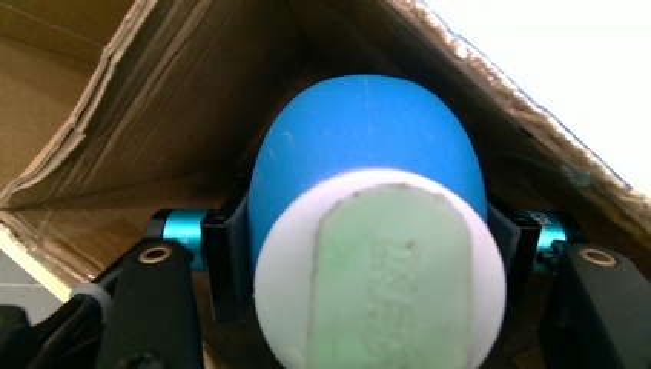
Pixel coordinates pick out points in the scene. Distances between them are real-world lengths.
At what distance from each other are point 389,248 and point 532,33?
0.746 ft

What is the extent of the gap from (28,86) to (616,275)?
19.9 centimetres

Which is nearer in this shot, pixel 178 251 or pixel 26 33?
pixel 178 251

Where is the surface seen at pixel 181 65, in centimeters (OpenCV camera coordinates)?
(-4.5, -3.7, 10.3)

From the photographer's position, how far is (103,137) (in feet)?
0.30

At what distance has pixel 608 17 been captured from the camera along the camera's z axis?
8.24 inches

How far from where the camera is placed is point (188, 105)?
0.406 feet

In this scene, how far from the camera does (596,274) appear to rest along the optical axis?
6.4 cm

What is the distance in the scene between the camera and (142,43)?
0.08m

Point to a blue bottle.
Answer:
(369,162)

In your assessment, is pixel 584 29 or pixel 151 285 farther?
pixel 584 29

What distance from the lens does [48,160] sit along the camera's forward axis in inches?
3.27

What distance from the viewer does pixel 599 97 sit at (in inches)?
8.44

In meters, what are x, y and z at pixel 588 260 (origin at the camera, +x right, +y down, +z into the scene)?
(0.054, 0.016, 0.068)

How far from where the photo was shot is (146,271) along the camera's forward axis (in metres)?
0.07

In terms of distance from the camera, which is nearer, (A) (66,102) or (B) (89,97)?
(B) (89,97)

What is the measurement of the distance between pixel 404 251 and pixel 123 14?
226 mm
